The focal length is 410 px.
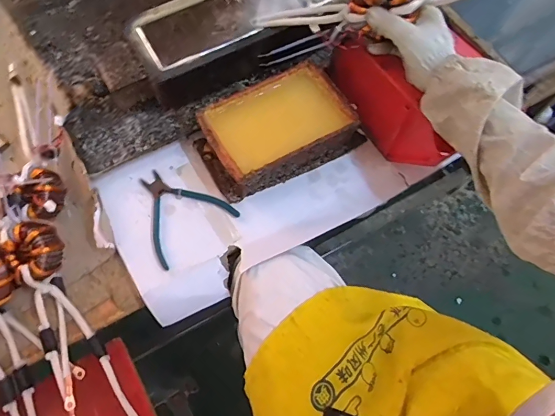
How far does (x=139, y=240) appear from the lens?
0.557 metres

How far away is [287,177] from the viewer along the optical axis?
0.602m

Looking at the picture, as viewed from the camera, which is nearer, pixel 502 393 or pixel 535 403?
pixel 535 403

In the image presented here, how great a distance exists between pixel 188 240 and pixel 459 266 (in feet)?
3.724

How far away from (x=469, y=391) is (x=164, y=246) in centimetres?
40.1

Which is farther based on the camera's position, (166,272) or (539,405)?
(166,272)

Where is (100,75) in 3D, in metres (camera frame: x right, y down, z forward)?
(-0.263, -0.197, 0.587)

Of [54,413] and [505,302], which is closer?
[54,413]

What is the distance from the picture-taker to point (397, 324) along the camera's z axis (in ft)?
1.747

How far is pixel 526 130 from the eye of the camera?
45.6 centimetres

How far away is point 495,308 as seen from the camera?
1399mm

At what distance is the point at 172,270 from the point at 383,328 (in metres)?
0.276

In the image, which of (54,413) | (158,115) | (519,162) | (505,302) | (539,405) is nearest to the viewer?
(539,405)

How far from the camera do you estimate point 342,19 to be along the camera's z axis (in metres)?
0.551

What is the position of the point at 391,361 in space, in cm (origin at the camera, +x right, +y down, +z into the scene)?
(13.0, 17.7, 49.8)

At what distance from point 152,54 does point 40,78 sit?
0.183 metres

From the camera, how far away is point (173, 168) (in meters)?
0.605

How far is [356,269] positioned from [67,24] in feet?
3.590

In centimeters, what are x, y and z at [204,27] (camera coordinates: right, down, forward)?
(-11.2, -27.5, 61.2)

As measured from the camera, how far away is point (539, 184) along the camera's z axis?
0.419 meters

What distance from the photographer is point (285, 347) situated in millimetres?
477

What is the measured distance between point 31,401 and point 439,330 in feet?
1.693

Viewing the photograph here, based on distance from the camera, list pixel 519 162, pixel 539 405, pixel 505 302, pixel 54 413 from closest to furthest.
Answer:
pixel 539 405
pixel 519 162
pixel 54 413
pixel 505 302
